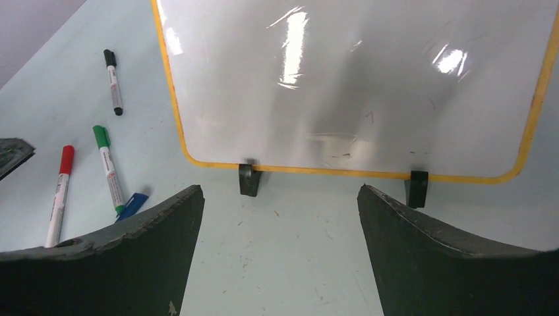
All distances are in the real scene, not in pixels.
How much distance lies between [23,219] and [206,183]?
0.244m

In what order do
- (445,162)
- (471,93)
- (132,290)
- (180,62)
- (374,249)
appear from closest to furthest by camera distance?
(132,290) → (374,249) → (471,93) → (445,162) → (180,62)

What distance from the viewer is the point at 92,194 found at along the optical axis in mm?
337

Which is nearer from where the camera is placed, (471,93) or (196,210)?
(196,210)

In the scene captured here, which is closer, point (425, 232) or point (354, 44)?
point (425, 232)

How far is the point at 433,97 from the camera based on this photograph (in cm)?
20.8

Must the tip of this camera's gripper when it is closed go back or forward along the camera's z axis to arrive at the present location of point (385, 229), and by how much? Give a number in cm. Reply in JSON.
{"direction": "back", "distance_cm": 4.0}

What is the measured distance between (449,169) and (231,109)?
19.2 cm

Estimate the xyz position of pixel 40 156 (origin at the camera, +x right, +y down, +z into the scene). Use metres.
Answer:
(-0.333, -0.004, 0.387)

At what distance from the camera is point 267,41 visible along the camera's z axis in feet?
0.745

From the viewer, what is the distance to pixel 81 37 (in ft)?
1.634

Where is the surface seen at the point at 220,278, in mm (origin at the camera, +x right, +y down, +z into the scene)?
(-56, 110, 260)

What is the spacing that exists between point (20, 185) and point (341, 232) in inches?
16.46

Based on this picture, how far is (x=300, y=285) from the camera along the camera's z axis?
24.2 centimetres

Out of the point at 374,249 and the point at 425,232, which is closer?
the point at 425,232

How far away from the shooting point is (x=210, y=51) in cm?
24.4

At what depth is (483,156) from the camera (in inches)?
8.43

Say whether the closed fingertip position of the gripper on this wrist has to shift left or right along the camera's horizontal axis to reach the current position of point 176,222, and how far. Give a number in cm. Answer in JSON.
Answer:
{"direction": "left", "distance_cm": 4.1}

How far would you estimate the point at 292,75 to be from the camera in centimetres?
23.2

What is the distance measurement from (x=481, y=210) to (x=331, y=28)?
0.632 feet

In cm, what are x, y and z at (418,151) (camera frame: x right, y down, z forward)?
(10.9, -0.6, 22.6)

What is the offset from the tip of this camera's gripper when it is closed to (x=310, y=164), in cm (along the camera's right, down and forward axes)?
(2.6, -1.2, 10.9)

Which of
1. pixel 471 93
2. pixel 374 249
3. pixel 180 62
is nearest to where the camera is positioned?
pixel 374 249

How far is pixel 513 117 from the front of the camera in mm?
198

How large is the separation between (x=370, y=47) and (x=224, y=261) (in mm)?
223

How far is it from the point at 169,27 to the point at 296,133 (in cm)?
14.5

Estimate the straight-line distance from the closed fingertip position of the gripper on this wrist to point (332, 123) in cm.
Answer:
10.9
